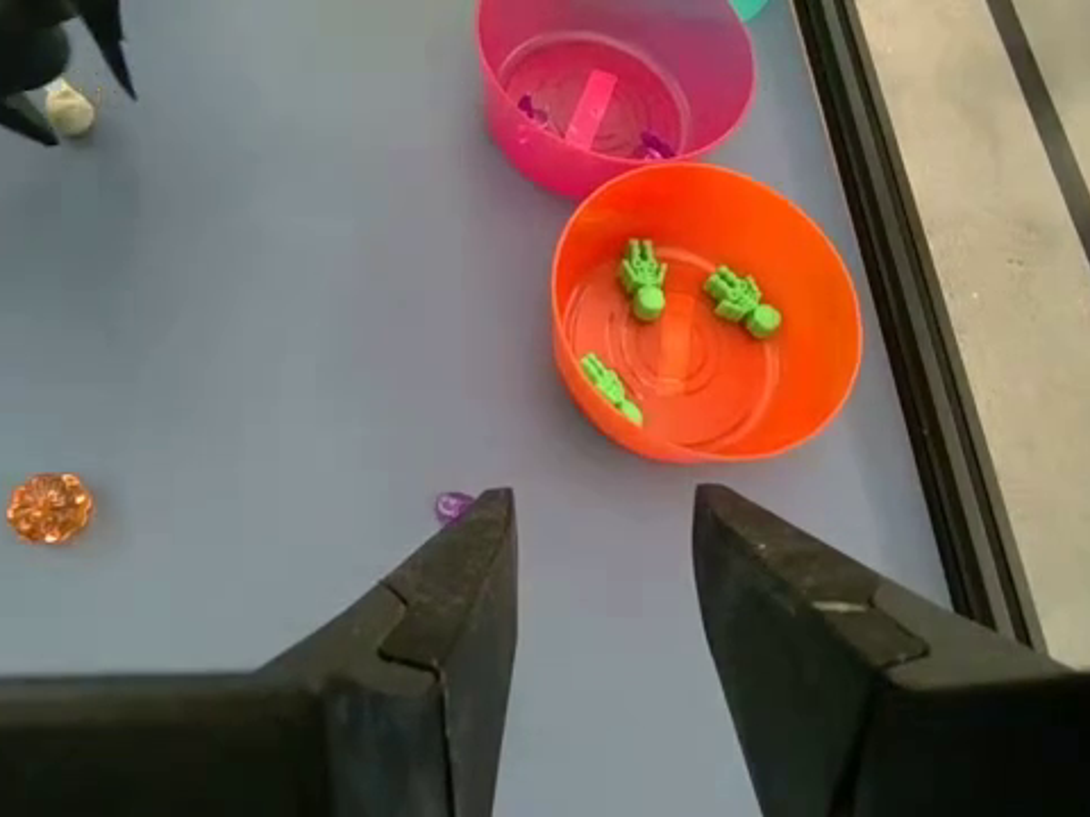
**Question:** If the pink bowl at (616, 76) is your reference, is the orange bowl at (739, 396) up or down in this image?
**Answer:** down

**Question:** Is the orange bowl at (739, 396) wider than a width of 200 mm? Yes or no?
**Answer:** no

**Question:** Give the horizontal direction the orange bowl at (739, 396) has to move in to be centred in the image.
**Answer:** left

